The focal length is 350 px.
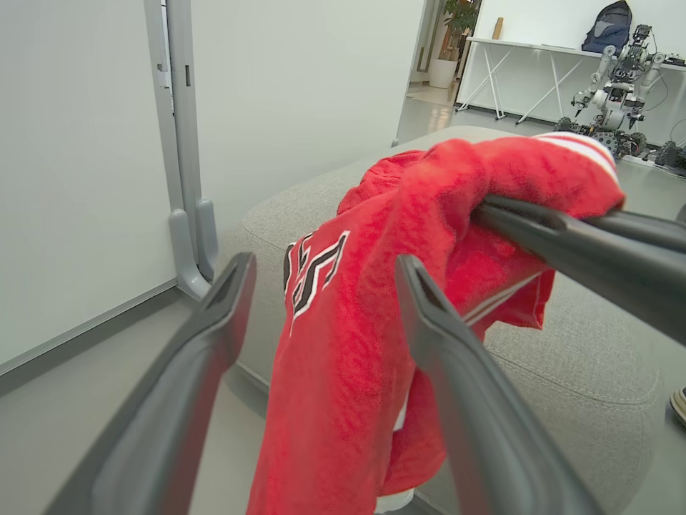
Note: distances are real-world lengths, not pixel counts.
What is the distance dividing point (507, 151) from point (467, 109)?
4.49 m

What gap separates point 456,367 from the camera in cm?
7.1

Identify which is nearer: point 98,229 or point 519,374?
point 519,374

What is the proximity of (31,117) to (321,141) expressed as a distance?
69.6cm

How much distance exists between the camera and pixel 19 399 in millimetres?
524

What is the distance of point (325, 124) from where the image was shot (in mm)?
979

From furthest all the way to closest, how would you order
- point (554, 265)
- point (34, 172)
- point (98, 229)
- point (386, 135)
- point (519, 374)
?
point (386, 135), point (98, 229), point (34, 172), point (519, 374), point (554, 265)

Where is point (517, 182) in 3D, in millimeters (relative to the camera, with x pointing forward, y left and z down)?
(111, -53, -23)

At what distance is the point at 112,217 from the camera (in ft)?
1.83

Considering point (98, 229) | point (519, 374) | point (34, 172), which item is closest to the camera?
point (519, 374)

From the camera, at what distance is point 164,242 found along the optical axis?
0.67 meters

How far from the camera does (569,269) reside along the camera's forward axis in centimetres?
10.7

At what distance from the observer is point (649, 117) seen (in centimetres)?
286.0

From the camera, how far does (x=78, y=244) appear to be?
0.53 m

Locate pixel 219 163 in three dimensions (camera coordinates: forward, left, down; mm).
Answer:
(716, 260, -199)

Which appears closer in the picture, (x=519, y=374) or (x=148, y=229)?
(x=519, y=374)

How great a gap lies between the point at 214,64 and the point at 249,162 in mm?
223

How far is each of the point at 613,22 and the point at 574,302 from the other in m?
3.89

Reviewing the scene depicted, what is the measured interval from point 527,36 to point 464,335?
4.29 m

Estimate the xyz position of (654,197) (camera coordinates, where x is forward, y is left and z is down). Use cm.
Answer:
(214.9, -184.7, -35.5)

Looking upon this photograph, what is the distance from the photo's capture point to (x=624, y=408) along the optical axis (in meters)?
0.32

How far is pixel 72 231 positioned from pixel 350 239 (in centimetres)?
58.1

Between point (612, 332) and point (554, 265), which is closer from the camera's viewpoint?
point (554, 265)
